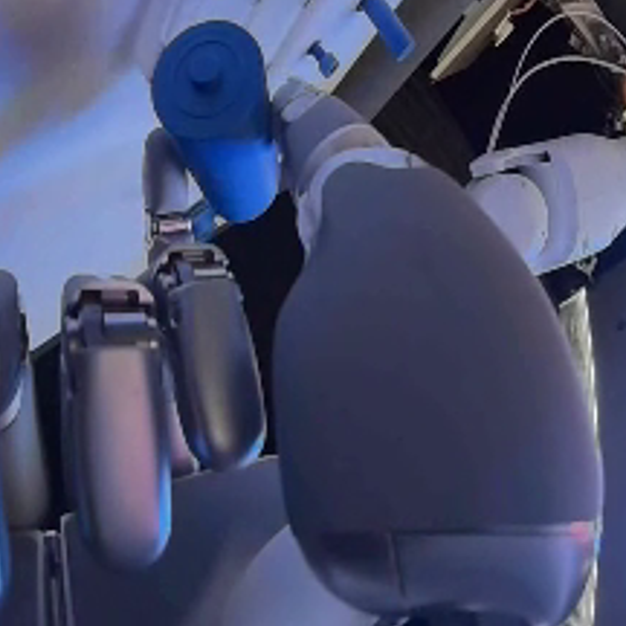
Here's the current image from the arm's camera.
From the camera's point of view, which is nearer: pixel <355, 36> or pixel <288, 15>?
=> pixel <288, 15>
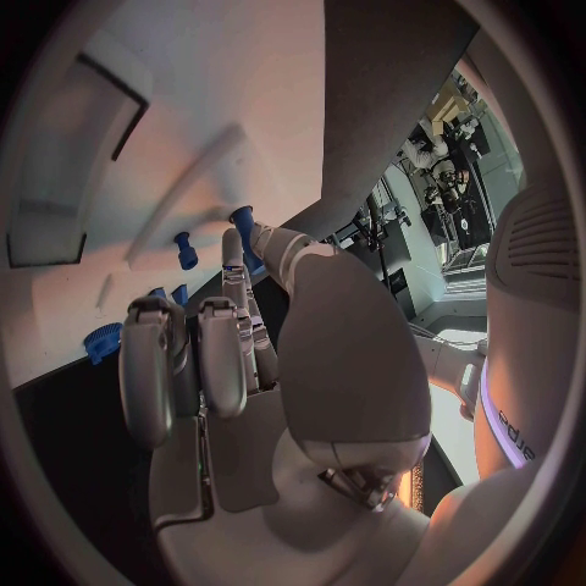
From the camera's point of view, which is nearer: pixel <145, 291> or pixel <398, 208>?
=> pixel <145, 291>
